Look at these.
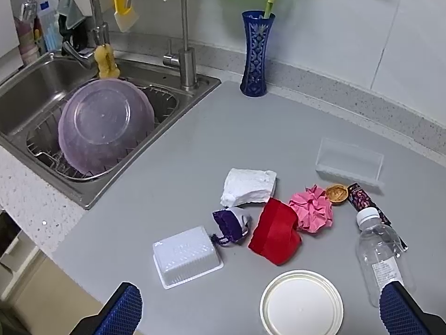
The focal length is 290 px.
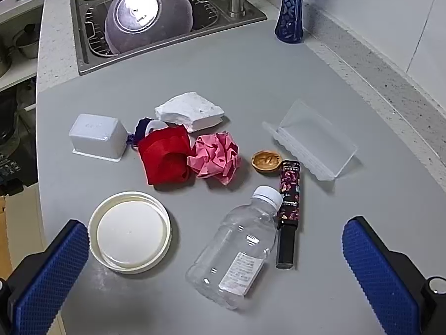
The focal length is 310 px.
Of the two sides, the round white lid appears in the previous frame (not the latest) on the right.
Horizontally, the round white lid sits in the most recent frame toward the left.
